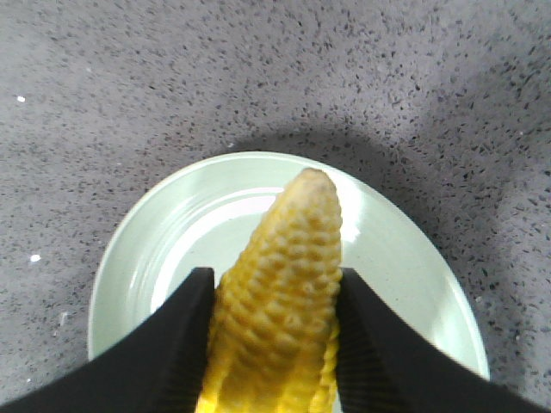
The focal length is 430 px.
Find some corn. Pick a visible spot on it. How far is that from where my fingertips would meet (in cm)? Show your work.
Where the fingertips would meet: pixel (277, 300), depth ≈ 12.0 cm
Corn: pixel (272, 348), depth ≈ 9.9 cm
Ahead = object depth − fingertip depth = 9.9 − 12.0 = -2.1 cm
Right of the fingertips ≈ -0.1 cm
Down from the fingertips ≈ 0.6 cm
Distance = √(ahead² + right² + down²) = √((-2.1)² + (-0.1)² + 0.6²) = 2.2 cm
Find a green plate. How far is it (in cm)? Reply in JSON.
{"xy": [195, 219], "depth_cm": 22.3}
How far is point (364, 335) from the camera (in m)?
0.09
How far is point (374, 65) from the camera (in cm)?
20.0
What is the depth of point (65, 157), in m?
0.27
